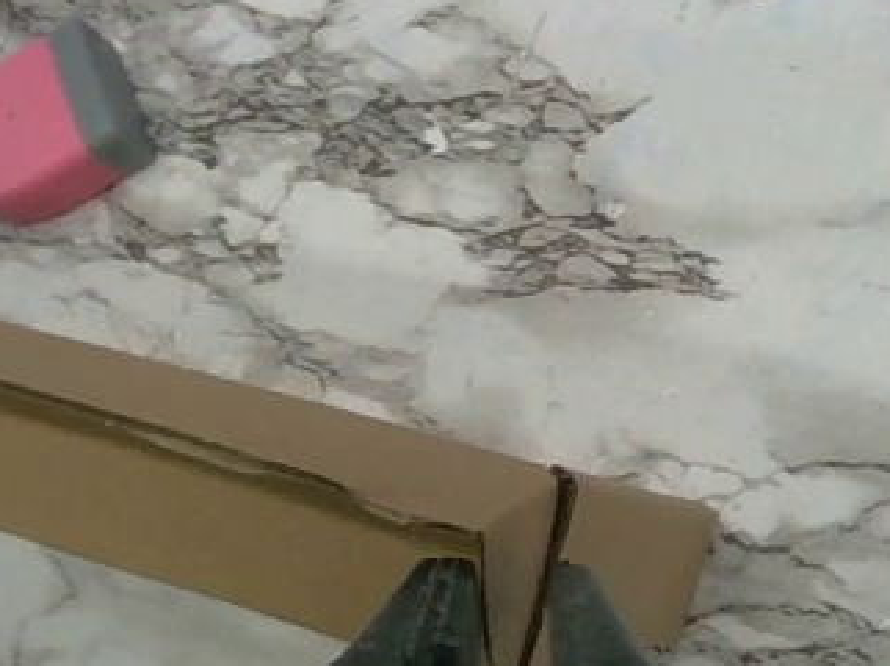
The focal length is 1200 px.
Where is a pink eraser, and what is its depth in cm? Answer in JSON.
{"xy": [45, 125], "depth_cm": 33.2}
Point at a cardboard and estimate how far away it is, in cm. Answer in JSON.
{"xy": [208, 484], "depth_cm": 17.5}
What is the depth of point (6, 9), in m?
0.372
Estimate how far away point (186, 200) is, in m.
0.342
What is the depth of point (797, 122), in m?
0.301
